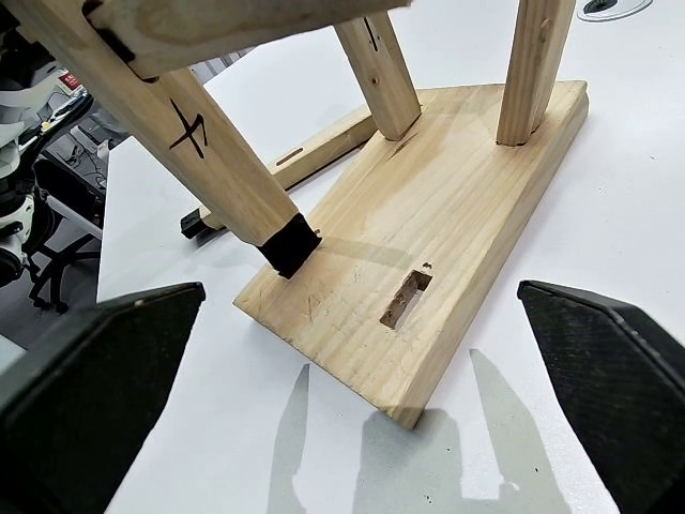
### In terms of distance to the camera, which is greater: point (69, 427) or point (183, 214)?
Point (183, 214) is more distant.

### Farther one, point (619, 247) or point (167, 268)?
Point (167, 268) sits farther back.

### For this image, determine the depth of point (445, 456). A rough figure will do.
143 mm.

